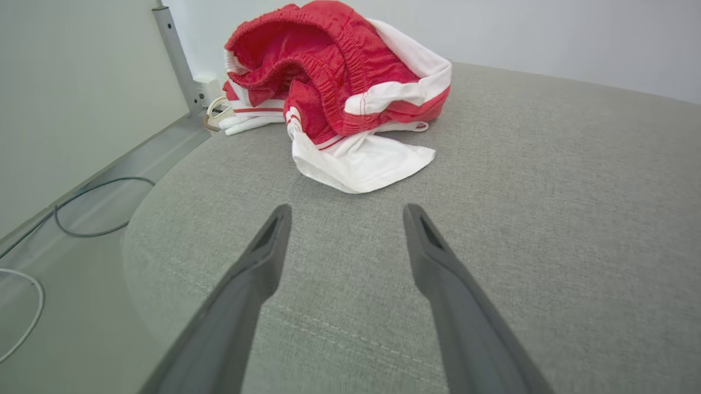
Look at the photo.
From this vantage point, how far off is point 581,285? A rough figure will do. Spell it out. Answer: One hundred sixty-seven millimetres
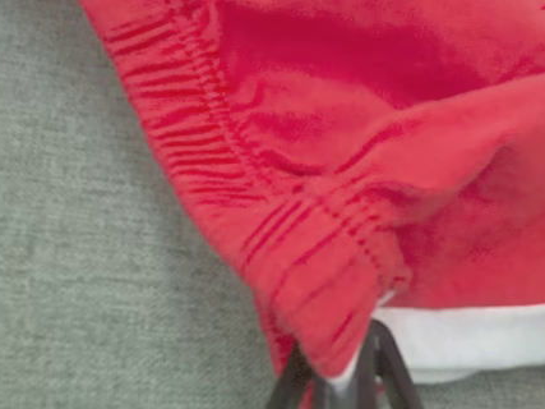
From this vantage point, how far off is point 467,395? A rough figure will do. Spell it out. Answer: One hundred twelve millimetres
